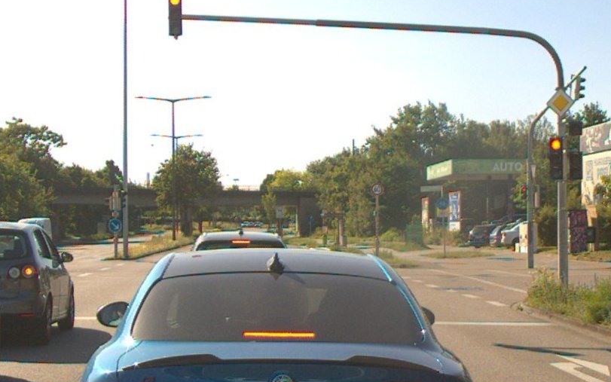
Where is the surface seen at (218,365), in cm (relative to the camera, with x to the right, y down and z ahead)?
(-33, 62, 453)

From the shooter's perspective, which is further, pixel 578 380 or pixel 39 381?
pixel 578 380

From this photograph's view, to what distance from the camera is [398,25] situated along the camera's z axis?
81.7ft

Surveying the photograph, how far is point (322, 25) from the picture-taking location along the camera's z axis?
2489cm

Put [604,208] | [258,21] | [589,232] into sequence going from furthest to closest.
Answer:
[604,208]
[589,232]
[258,21]

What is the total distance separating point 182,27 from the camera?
24.4 m

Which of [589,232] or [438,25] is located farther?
[589,232]

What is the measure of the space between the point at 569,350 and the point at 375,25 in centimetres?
1020

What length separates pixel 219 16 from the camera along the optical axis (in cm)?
2476

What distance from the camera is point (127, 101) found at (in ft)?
202

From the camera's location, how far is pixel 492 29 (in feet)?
82.1

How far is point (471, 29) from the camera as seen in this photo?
25.0m

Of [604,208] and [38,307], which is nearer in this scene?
[38,307]

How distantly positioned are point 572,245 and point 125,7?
80.7 ft

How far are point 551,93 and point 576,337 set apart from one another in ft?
24.7

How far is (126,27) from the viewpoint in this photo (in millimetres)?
61447

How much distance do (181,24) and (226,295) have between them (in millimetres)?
19844

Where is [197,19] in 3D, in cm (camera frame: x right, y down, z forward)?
(-220, -330, 2474)

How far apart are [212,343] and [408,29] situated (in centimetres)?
2064

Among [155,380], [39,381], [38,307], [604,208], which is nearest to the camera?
[155,380]

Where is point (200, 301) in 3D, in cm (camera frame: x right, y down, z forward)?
(-43, 43, 495)

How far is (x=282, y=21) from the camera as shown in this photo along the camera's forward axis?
81.3 ft

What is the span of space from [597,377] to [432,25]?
12699 mm
